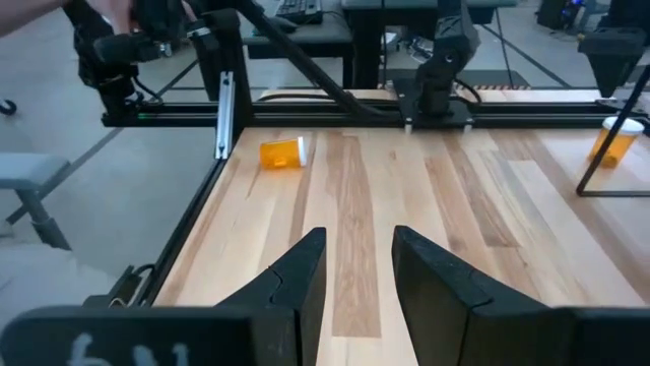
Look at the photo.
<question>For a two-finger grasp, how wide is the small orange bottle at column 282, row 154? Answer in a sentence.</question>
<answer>The real width of the small orange bottle at column 282, row 154 is roughly 3.9cm.</answer>
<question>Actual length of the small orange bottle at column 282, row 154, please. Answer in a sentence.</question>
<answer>Measured end to end, the small orange bottle at column 282, row 154 is approximately 7.2cm.</answer>
